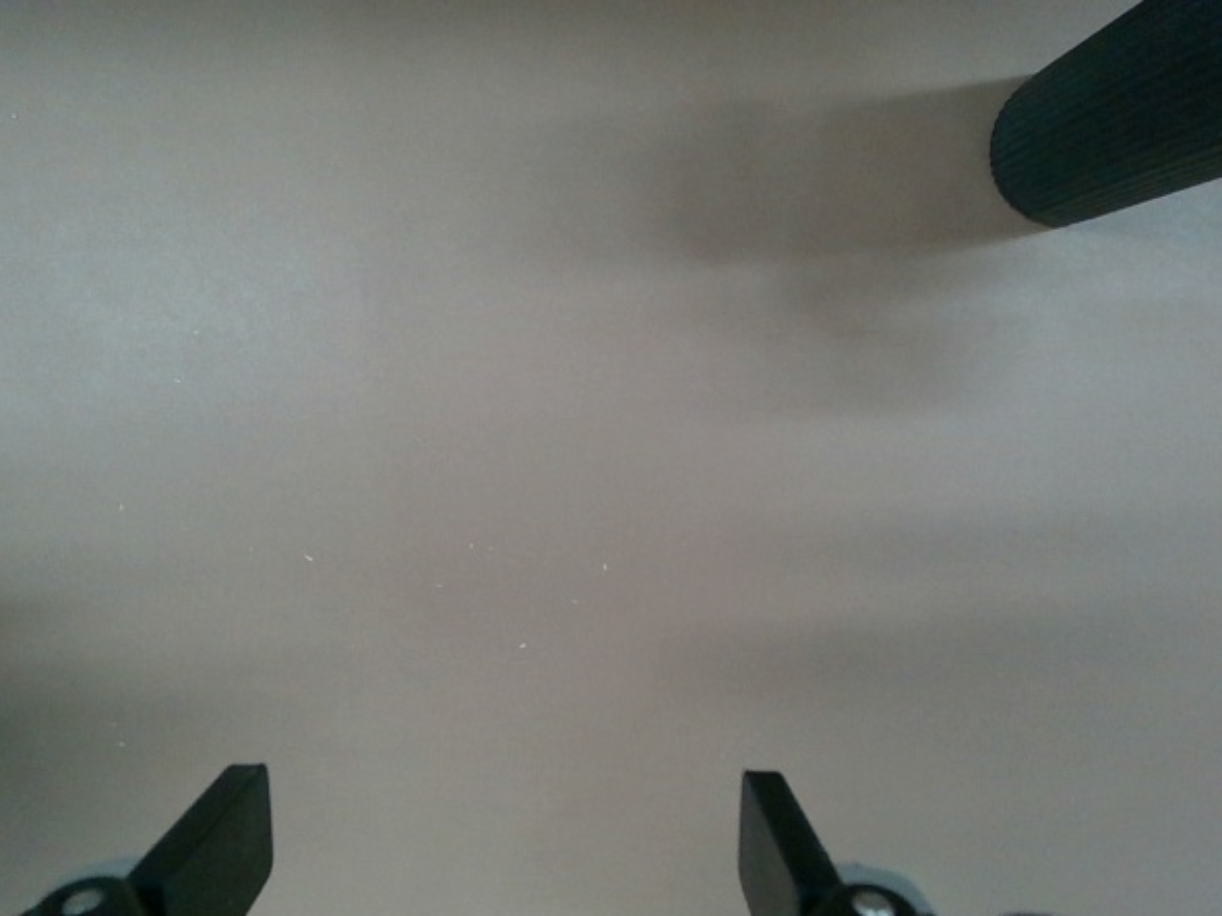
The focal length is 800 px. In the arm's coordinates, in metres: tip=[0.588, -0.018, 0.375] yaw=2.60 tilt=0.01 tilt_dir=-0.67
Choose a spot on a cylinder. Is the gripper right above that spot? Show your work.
Cylinder: pixel (1113, 129)
Spot straight below the gripper: (552, 524)
Offset right in the image ≈ 0.273 m
Offset up in the image ≈ 0.206 m
Image right, in the arm's axes = (cos(yaw), sin(yaw)) = (cos(2.60), sin(2.60)) = (-0.857, 0.516)
Image up, in the arm's axes = (-sin(yaw), cos(yaw)) = (-0.516, -0.857)
Move = offset right * image right + offset up * image up = 0.273 * (-0.857, 0.516) + 0.206 * (-0.516, -0.857) = (-0.340, -0.036) m
New position = tip + move = (0.588, -0.018) + (-0.340, -0.036) = (0.248, -0.054) m
Length of the move = sqrt((-0.340)^2 + (-0.036)^2) = 0.342 m
Lined up (within 0.02 m)? 0.342 >= 0.02, so no
